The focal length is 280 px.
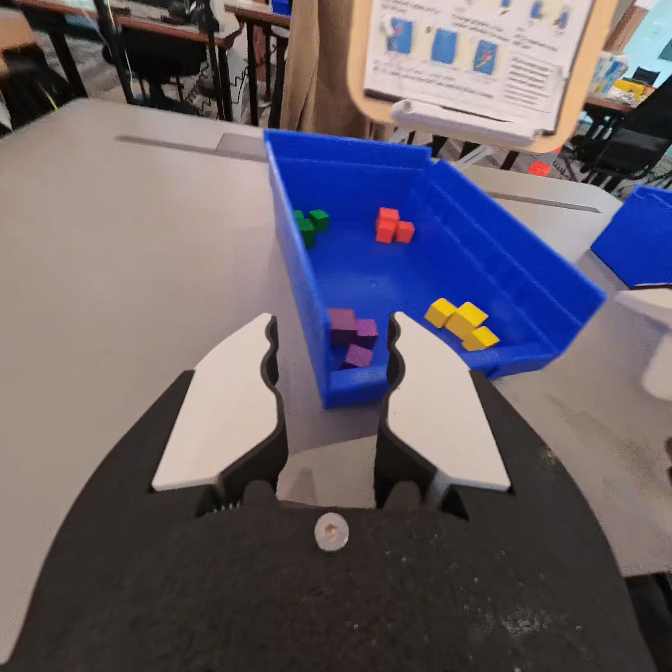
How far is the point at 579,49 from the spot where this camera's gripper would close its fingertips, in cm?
54.8

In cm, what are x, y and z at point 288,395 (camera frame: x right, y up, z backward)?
(-3.7, -4.7, -22.2)

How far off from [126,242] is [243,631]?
1.210ft

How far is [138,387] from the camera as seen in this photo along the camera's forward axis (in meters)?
0.21

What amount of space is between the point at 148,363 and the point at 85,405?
45 millimetres

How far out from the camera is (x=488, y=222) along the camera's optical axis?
0.941 ft

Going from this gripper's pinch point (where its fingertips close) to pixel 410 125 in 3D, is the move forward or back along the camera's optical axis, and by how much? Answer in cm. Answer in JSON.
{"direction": "forward", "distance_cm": 23.4}

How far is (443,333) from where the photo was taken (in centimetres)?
29.4

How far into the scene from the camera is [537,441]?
68 mm

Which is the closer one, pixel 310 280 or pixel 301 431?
pixel 310 280

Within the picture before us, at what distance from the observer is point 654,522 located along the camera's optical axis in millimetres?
207

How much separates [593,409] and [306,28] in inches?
67.75

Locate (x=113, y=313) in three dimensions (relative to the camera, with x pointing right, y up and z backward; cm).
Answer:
(-19.1, 1.9, -24.3)

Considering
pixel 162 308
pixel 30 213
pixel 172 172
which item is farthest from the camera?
pixel 172 172

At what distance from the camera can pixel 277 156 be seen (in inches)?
12.56

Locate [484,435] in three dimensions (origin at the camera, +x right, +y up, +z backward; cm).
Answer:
(3.7, -2.5, -7.0)

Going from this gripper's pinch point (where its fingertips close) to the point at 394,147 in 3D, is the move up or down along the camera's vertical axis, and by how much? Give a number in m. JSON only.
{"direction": "up", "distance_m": 0.223}

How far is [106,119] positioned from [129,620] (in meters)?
0.73

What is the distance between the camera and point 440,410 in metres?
0.08

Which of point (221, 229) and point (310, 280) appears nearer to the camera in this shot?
point (310, 280)

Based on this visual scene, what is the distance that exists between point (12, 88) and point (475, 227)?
1.30 meters

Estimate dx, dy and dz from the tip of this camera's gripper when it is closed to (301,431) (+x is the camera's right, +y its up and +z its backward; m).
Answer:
(-0.024, -0.079, -0.063)

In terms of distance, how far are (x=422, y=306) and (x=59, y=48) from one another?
303.2cm

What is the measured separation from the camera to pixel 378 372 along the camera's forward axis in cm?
18.8

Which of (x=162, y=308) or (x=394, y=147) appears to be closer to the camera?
(x=162, y=308)

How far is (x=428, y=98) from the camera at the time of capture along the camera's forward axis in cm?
36.4

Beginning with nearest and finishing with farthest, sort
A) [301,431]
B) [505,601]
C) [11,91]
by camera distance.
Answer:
[505,601], [301,431], [11,91]
